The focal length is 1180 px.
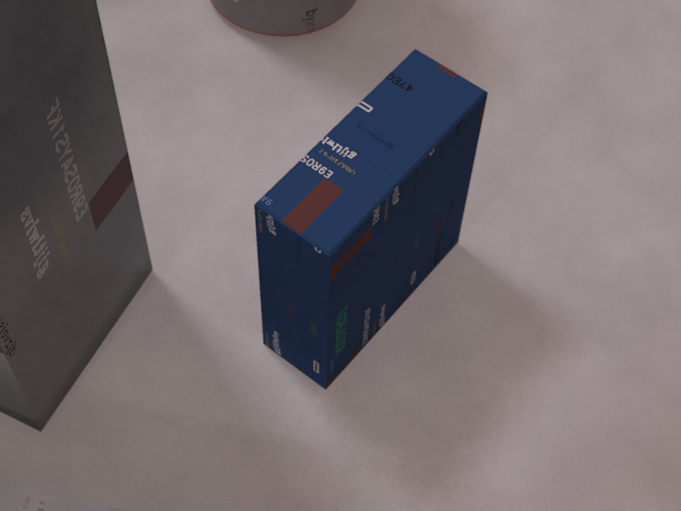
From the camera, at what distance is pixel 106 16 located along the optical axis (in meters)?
0.487

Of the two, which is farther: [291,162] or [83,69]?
[291,162]

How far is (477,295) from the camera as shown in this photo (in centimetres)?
42.0

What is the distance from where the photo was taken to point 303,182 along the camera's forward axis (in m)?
0.339

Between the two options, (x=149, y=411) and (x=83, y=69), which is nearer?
(x=83, y=69)

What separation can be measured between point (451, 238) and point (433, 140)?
78 mm

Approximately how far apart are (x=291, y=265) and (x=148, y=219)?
105mm

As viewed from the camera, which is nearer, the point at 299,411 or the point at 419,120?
the point at 419,120

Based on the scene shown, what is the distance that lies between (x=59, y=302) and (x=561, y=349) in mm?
170

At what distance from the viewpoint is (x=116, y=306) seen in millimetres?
404

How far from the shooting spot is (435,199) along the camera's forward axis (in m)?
0.378

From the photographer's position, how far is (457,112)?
355mm

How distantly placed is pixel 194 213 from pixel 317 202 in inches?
4.36

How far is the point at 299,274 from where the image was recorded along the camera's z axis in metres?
0.348

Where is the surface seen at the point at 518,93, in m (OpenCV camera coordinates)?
(0.071, -0.065, 0.471)

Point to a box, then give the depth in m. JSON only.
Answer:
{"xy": [366, 216], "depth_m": 0.334}

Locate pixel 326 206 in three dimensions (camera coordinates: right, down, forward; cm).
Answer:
(-0.4, -1.4, 33.5)

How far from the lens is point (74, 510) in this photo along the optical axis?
1.151ft
